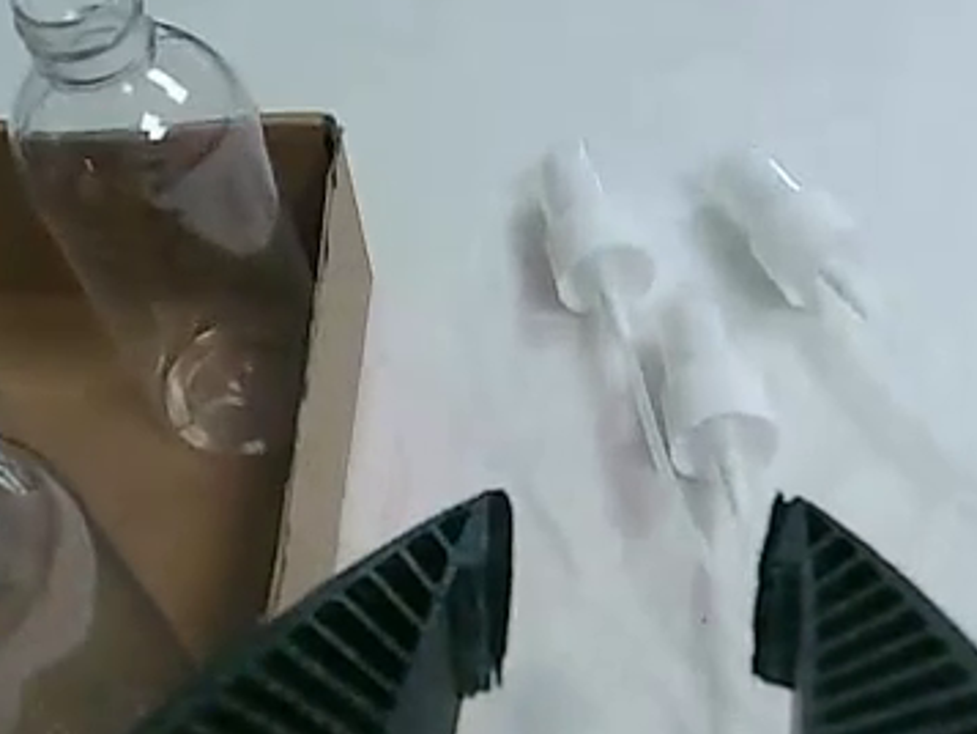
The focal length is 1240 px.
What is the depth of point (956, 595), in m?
0.25
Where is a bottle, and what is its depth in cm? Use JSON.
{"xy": [143, 179], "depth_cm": 21.0}
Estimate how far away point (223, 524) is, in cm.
26.8
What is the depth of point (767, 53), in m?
0.35
